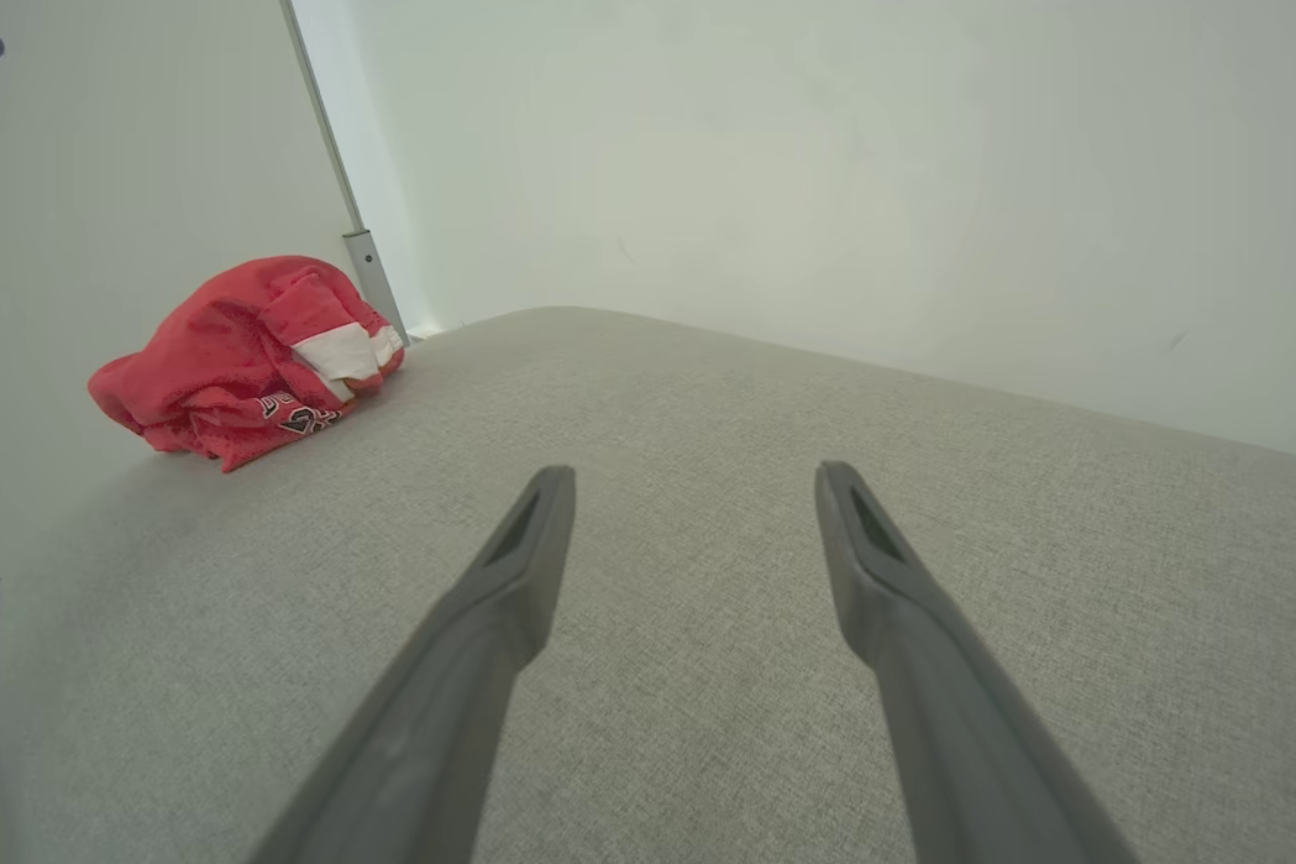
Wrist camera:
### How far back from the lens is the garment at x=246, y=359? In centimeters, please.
Somewhere near 38.0 centimeters.

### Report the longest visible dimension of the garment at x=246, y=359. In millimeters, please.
Around 171 millimeters, longest side.

